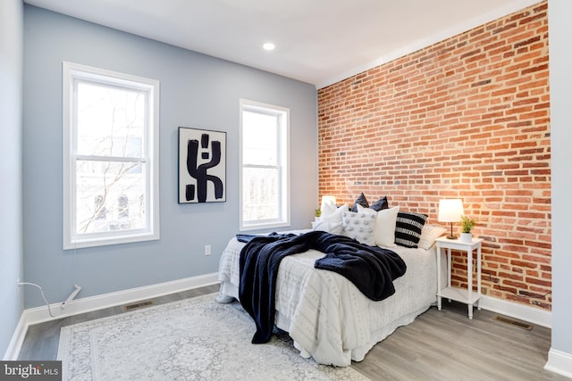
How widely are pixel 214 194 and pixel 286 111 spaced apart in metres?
1.80

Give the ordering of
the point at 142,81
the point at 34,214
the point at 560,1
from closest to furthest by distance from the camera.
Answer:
the point at 560,1 < the point at 34,214 < the point at 142,81

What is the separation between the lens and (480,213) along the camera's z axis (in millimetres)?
3100

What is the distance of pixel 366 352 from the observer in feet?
7.34

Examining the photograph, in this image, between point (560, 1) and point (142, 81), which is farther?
point (142, 81)

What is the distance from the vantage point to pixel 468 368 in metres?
2.05

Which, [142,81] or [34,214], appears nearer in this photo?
[34,214]

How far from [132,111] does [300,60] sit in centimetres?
225

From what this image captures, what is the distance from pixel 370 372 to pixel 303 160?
11.3ft

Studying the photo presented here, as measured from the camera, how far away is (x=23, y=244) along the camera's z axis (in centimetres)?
278

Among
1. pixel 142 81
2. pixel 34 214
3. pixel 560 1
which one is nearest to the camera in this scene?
pixel 560 1

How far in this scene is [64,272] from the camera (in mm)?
2986

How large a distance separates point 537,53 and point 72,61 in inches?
176

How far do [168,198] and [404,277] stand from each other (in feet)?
8.98

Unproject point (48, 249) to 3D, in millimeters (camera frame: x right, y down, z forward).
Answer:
(-2298, 571, 2908)

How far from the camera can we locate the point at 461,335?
2.51 metres

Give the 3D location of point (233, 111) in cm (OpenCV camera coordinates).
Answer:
(-72, -110, 416)

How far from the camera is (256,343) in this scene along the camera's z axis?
7.79ft

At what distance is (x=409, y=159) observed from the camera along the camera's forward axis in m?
3.75

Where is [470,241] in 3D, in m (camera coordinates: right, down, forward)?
(1.79, 0.49, 2.91)

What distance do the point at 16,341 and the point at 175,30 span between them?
3.22 m

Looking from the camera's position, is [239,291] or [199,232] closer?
[239,291]

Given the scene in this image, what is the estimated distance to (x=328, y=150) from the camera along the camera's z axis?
4945 mm
